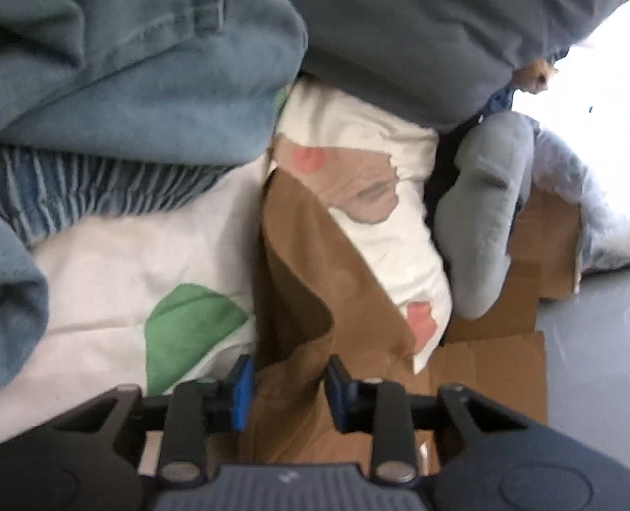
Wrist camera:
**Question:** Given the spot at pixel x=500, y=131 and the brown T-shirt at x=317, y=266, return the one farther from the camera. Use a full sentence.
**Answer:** Seen from the camera, of the spot at pixel x=500, y=131 and the brown T-shirt at x=317, y=266 the further one is the spot at pixel x=500, y=131.

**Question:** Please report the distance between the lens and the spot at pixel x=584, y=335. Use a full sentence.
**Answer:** In camera coordinates, the spot at pixel x=584, y=335 has a depth of 52.5 cm.

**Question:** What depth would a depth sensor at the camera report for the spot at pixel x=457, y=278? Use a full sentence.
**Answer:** The camera is separated from the spot at pixel x=457, y=278 by 42.1 cm.

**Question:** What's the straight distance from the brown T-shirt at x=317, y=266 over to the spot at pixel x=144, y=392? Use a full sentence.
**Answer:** distance from the brown T-shirt at x=317, y=266 to the spot at pixel x=144, y=392 is roughly 12.1 cm

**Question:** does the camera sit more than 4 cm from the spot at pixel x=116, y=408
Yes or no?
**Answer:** Yes

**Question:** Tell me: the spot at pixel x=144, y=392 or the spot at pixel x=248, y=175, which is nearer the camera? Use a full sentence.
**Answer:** Between the spot at pixel x=144, y=392 and the spot at pixel x=248, y=175, the one that comes first in depth is the spot at pixel x=144, y=392.

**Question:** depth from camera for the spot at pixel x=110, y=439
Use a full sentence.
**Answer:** Seen from the camera, the spot at pixel x=110, y=439 lies at a depth of 6.0 cm.

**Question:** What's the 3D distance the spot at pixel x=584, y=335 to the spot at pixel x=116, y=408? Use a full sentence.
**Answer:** Measured point to point, the spot at pixel x=584, y=335 and the spot at pixel x=116, y=408 are 71.8 cm apart.

